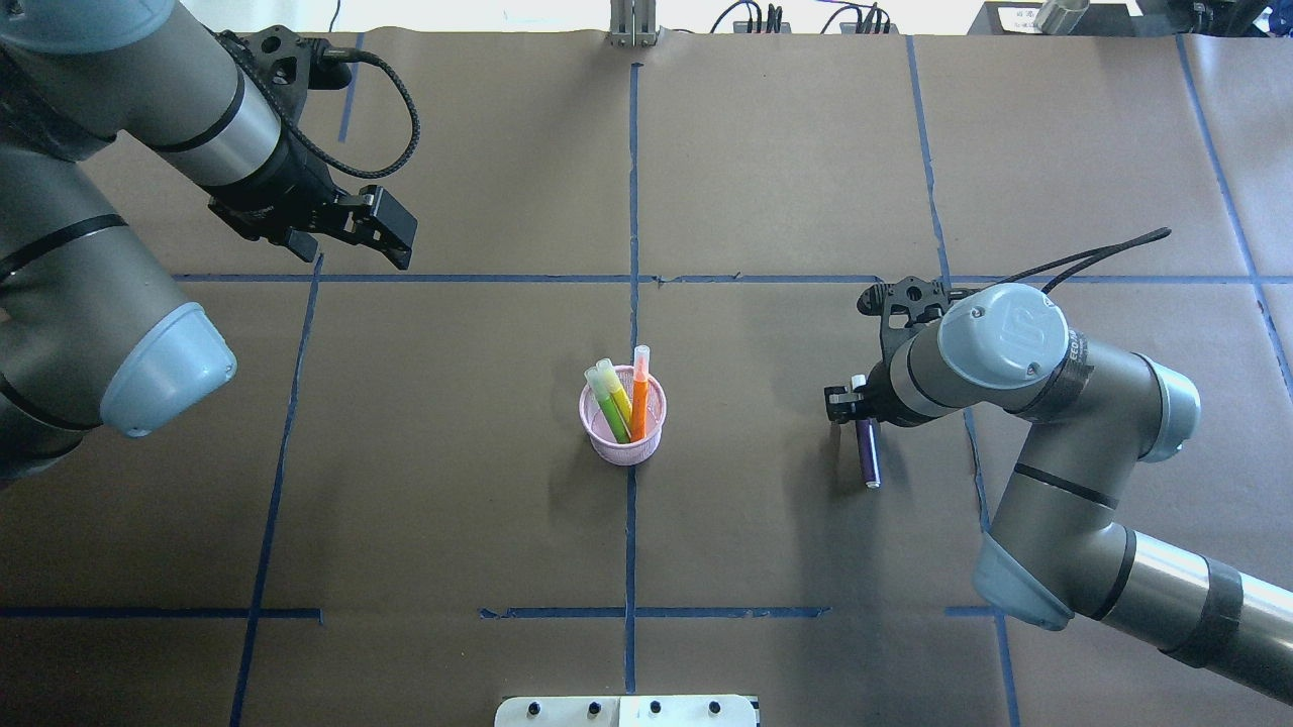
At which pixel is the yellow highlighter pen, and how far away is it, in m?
(613, 381), 0.750 m
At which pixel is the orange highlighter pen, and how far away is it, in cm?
(639, 375), 74.0 cm
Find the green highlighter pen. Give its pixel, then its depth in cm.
(597, 384), 74.2 cm
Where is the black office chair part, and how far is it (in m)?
(1204, 16), 1.170 m
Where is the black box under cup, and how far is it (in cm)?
(1100, 18), 110.6 cm
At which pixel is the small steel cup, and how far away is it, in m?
(1054, 16), 1.075 m
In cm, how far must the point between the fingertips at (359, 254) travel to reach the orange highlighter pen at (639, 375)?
29.3
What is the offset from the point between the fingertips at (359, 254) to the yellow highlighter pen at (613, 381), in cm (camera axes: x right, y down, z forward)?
22.4, 11.7, 11.1
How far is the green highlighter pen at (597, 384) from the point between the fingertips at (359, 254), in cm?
26.1
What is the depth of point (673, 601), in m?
0.76
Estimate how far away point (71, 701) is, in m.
0.71
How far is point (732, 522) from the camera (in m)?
0.79
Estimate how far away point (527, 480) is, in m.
0.81
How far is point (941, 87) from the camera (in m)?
1.01
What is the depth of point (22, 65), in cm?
34.8
